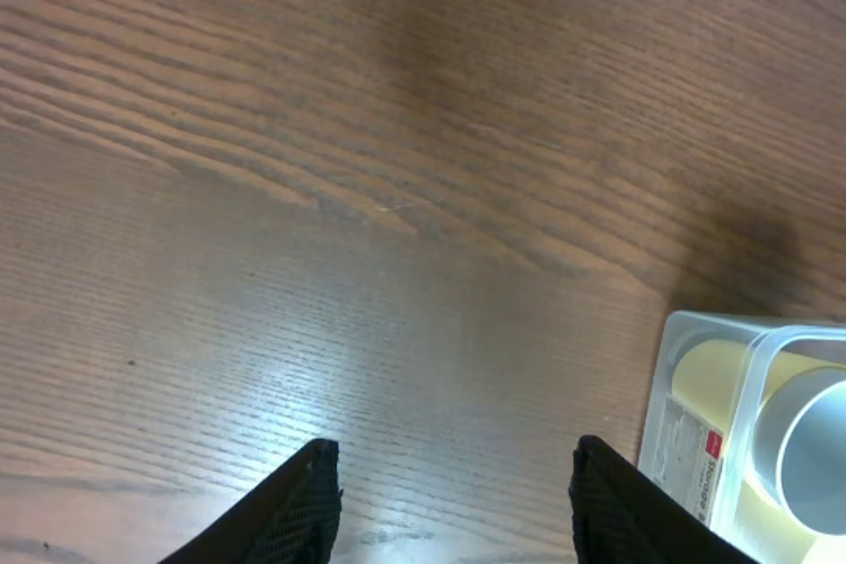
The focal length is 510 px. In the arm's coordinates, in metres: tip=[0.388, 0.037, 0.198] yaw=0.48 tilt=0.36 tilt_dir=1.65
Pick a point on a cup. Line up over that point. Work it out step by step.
Cup: at (838, 447)
Where the gripper would land: (390, 297)
Error right in the picture ≈ 0.209 m
Error up in the picture ≈ -0.062 m
Picture right, in the arm's axes = (cos(yaw), sin(yaw)) = (cos(0.48), sin(0.48)) = (0.887, 0.462)
Picture up, in the arm's axes = (-sin(yaw), cos(yaw)) = (-0.462, 0.887)
Move = error right × picture right + error up × picture up = 0.209 × (0.887, 0.462) + (-0.062) × (-0.462, 0.887) = (0.214, 0.042) m
New position = tip + move = (0.388, 0.037) + (0.214, 0.042) = (0.602, 0.079) m
Length of the move = √(0.214² + 0.042²) = 0.218 m
Lined up before moving (within 0.02 m)? 0.218 ≥ 0.02, so no
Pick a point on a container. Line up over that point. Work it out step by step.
Container: at (762, 350)
Where the gripper would land: (390, 297)
Error right in the picture ≈ 0.160 m
Error up in the picture ≈ -0.011 m
Picture right, in the arm's axes = (cos(yaw), sin(yaw)) = (cos(0.48), sin(0.48)) = (0.887, 0.462)
Picture up, in the arm's axes = (-sin(yaw), cos(yaw)) = (-0.462, 0.887)
Move = error right × picture right + error up × picture up = 0.160 × (0.887, 0.462) + (-0.011) × (-0.462, 0.887) = (0.147, 0.064) m
New position = tip + move = (0.388, 0.037) + (0.147, 0.064) = (0.535, 0.101) m
Length of the move = √(0.147² + 0.064²) = 0.160 m
Lined up before moving (within 0.02 m)? 0.160 ≥ 0.02, so no
